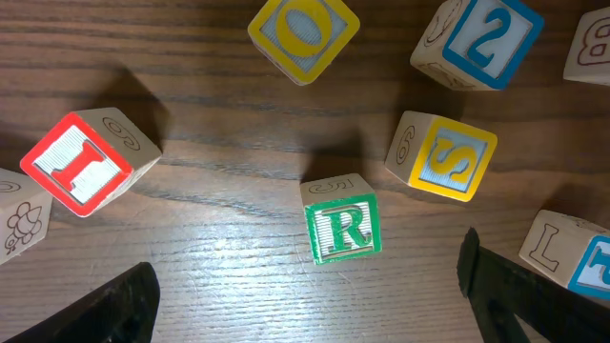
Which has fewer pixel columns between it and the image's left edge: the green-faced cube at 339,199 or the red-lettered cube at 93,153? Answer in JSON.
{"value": "the red-lettered cube"}
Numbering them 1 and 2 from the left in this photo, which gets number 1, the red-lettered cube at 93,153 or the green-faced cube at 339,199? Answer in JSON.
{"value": "the red-lettered cube"}
